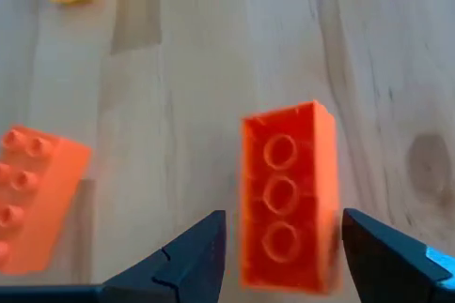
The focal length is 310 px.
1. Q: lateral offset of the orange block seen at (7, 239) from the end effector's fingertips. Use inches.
left: 4.6 inches
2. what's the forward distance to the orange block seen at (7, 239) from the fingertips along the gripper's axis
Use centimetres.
about 1.3 centimetres
